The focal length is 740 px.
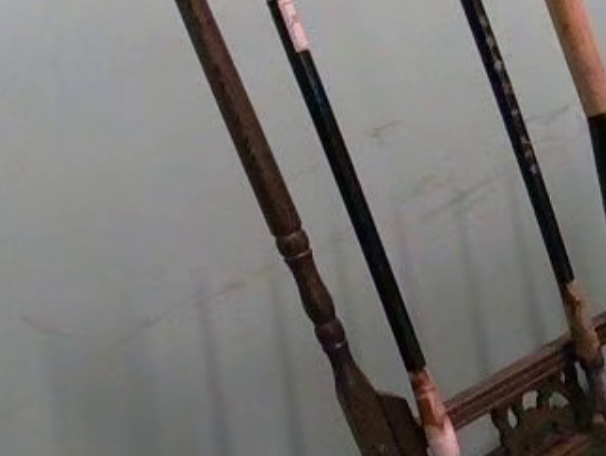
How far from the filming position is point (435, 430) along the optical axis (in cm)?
23.7

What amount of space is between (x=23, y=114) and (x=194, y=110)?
68 mm

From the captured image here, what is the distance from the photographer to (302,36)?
0.230m

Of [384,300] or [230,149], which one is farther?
[230,149]

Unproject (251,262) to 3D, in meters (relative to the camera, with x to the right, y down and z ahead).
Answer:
(-0.022, 0.015, 0.318)

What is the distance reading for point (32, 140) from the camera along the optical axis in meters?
0.291

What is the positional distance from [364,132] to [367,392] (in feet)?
0.483

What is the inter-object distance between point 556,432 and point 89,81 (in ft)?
0.729

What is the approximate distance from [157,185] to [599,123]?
168 millimetres

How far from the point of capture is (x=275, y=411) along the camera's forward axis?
320mm

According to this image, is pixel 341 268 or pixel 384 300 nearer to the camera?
pixel 384 300

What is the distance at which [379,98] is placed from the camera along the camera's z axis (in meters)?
0.340

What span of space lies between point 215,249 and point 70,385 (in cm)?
8.1

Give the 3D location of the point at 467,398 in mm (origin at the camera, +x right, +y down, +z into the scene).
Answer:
(56, 58, 252)

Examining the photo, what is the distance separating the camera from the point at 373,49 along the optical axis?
0.340 meters

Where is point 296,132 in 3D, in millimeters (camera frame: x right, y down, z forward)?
(-3, -41, 325)

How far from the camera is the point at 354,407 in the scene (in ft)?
0.733

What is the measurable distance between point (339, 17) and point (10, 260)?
0.174 metres

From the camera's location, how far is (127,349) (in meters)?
0.301

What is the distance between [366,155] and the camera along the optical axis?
0.338 meters
